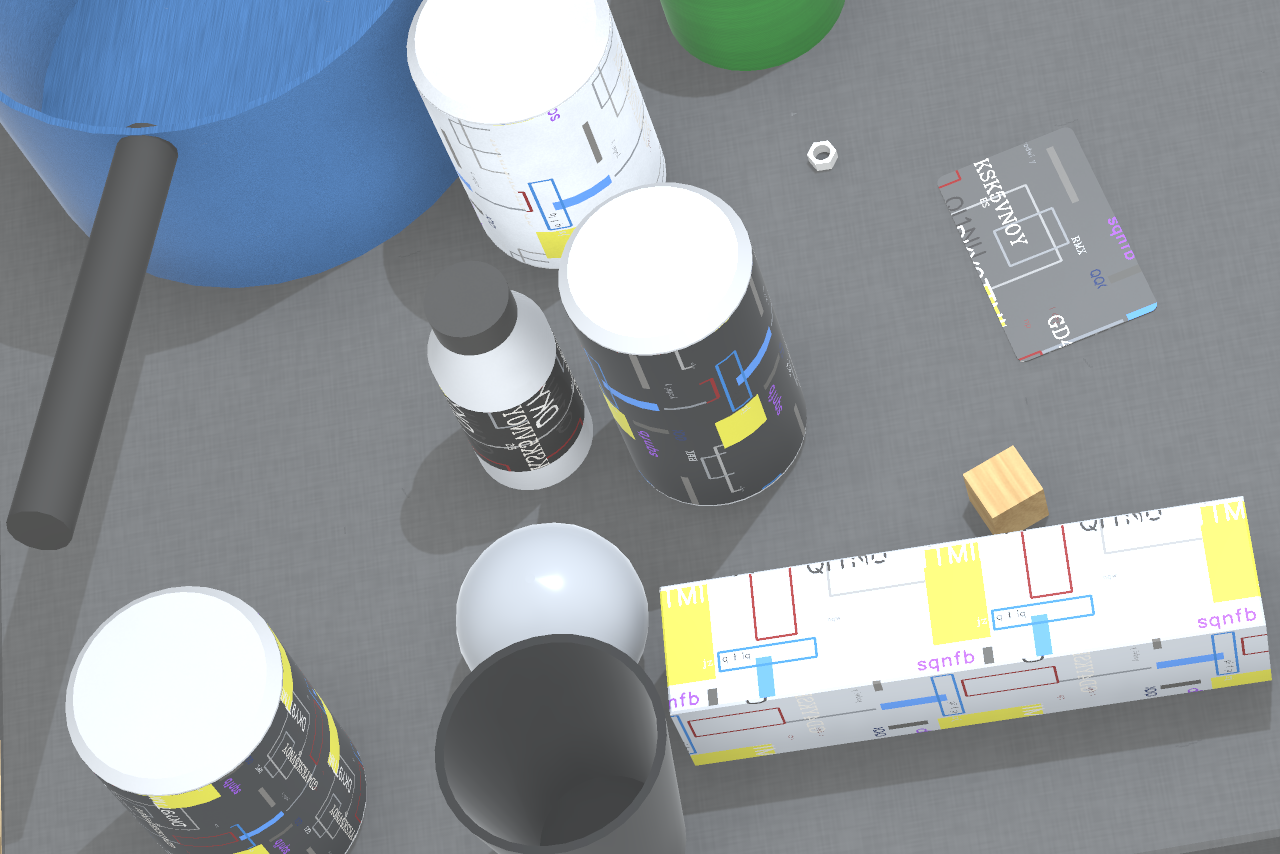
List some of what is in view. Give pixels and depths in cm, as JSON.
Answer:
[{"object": "can", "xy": [533, 113], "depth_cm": 120.1}, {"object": "cup", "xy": [561, 752], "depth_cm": 117.4}]

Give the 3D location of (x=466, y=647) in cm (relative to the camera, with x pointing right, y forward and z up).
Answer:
(-5.9, 117.8, -7.5)

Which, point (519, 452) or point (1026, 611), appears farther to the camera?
point (519, 452)

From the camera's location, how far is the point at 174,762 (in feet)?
3.64

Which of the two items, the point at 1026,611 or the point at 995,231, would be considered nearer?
the point at 1026,611

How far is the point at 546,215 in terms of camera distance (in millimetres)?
1257

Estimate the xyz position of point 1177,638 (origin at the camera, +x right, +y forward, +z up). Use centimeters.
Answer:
(17.6, 112.7, -6.9)

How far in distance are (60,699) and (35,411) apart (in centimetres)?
12.3

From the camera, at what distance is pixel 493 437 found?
4.001ft

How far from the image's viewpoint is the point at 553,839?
118.5 centimetres

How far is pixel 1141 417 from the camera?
3.997ft

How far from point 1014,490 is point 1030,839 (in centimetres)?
12.2

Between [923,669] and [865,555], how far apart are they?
0.05m

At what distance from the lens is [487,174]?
1.24 metres

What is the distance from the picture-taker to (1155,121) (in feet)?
4.18

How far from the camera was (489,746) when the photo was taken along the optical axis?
114.3 centimetres

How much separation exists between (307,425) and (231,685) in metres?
0.19
